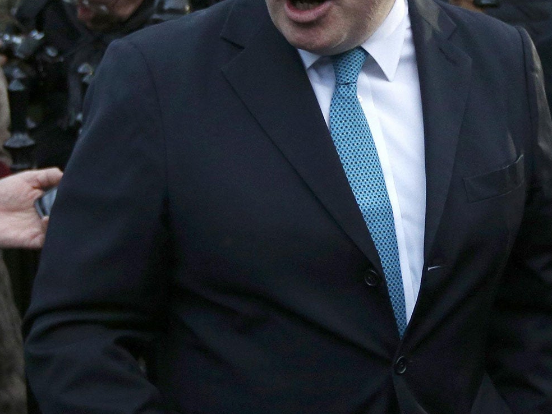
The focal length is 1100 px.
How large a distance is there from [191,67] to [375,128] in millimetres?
348

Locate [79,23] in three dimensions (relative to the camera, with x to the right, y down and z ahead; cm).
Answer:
(-76, -71, 434)

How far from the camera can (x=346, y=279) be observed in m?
1.88

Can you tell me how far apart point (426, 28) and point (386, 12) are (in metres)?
0.11

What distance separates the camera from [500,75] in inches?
84.1

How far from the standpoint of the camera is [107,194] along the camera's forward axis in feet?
6.15

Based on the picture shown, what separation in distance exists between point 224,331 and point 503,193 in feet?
1.88

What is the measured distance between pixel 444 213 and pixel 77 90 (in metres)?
1.75

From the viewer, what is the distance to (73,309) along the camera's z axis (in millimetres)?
1889

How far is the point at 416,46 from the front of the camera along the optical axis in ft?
6.88

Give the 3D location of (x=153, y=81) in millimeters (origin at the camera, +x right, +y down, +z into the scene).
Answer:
(-210, -218, 1922)

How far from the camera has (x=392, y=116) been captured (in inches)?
80.0

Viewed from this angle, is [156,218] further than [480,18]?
No

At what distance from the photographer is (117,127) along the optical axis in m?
1.89

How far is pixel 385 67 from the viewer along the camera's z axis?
2.05 m

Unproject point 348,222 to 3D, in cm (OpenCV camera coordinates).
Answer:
(12, 3, 186)

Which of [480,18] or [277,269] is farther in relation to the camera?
[480,18]

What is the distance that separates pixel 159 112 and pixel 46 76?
2089 mm

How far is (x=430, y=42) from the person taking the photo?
6.91 ft

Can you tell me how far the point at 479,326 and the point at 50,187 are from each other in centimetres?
106
